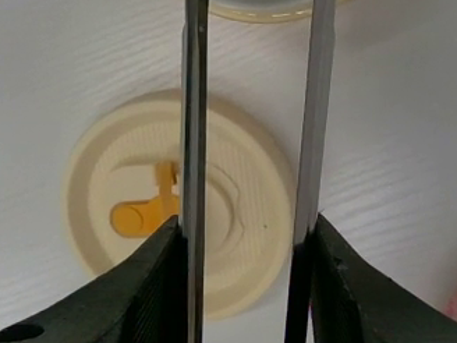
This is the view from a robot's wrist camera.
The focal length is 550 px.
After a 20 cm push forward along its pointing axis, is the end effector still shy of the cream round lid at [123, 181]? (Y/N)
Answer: N
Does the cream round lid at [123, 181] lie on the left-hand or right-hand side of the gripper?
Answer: left
